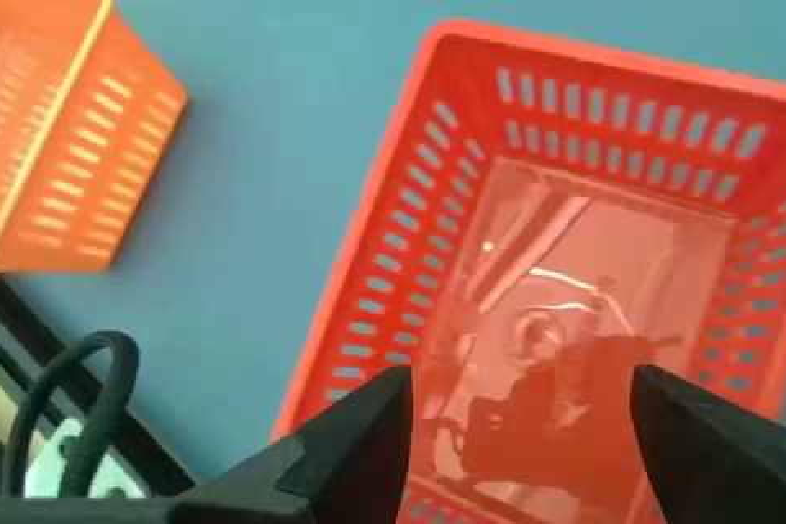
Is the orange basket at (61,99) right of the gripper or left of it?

left

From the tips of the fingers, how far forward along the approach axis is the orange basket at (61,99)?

0.099 m

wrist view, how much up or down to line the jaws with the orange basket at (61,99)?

0.059 m up

